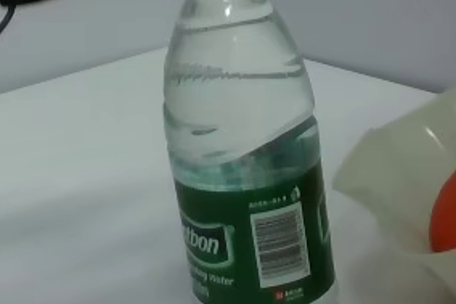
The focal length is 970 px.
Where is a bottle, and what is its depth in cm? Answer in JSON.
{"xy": [241, 131], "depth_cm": 35.7}
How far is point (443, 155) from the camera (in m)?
0.475
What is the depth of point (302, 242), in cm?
37.1
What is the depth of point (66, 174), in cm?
64.6
